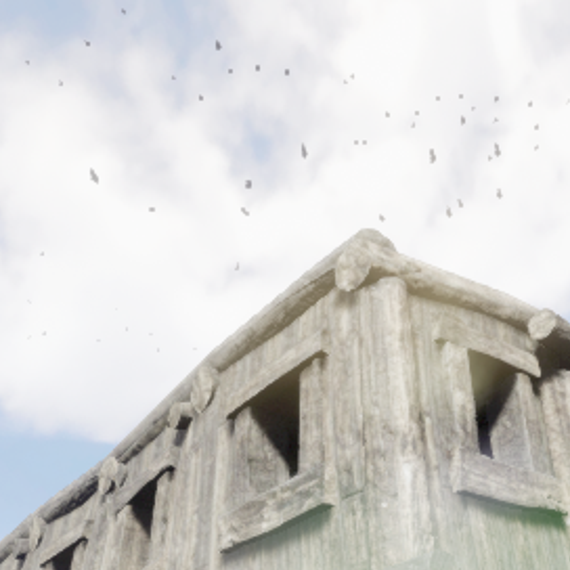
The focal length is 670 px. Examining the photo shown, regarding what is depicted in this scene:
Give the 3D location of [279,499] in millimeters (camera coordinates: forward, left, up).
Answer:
(4703, 50, -1529)

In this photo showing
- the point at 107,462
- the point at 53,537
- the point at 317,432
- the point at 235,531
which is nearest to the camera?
the point at 317,432

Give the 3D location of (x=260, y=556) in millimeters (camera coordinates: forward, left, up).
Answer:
(4781, 196, -1983)

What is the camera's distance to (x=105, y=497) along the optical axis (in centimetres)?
787

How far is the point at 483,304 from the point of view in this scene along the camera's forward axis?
5.78 meters

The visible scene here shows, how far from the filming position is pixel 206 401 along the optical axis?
6533 millimetres

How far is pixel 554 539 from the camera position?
186 inches

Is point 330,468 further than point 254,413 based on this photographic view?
No

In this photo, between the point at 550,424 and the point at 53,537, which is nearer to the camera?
the point at 550,424

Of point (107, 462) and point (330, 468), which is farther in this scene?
point (107, 462)

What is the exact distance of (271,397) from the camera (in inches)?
222

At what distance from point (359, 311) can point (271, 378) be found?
3.24 ft

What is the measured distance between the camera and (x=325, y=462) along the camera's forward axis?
445cm

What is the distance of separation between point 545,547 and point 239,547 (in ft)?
7.76

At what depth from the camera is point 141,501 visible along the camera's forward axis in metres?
7.17

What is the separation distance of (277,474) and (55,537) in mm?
4774

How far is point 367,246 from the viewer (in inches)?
203

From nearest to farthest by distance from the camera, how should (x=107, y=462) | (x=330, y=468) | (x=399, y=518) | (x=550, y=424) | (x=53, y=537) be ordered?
(x=399, y=518), (x=330, y=468), (x=550, y=424), (x=107, y=462), (x=53, y=537)

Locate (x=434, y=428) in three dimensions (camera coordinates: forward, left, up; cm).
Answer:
(456, -104, -100)

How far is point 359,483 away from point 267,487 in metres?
1.37

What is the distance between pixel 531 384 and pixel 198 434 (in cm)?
314

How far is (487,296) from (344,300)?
144cm

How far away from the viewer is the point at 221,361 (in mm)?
6593
